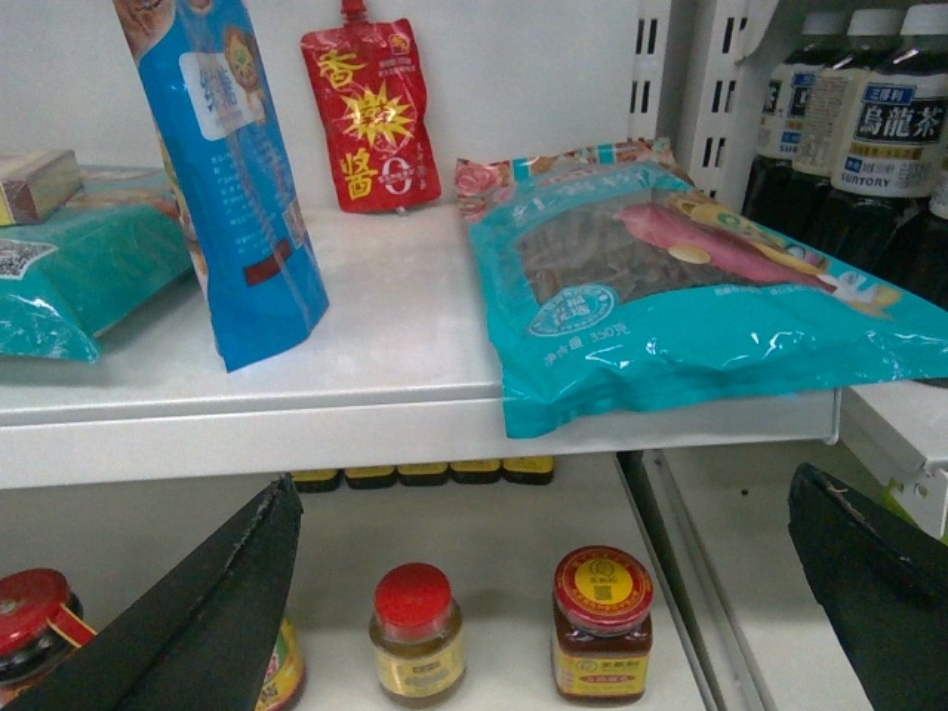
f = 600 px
Operator: How far left or right should I steer the arm to line up with the bottle at 883,177, in m? Tell me briefly.
Robot: 0.258m right, roughly.
Operator: Identify whether the teal noodle packet at 637,296 is left or right of the gripper in the image. Tell me briefly.
Robot: Right.
Operator: Project the fingertip-to-bottle at 883,177 vector onto the approach axis: how long is it, in m? Tell me briefly.
Robot: I'd say 0.326m.
